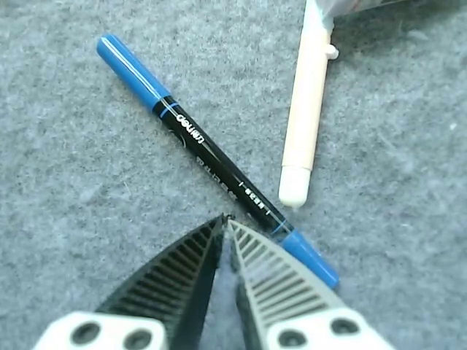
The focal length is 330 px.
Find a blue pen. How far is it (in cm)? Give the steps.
Pixel: (156, 98)
Edge pixels: (101, 38), (331, 287)
Size in pixels = √((331 - 101)² + (287 - 38)²) = 339 px
Physical size ≈ 14.2 cm
Depth = focal length × physical size / size in pixels = 330 × 14.2 / 339 = 13.8 cm
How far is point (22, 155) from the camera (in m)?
0.157
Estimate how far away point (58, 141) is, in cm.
15.5
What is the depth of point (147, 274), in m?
0.097
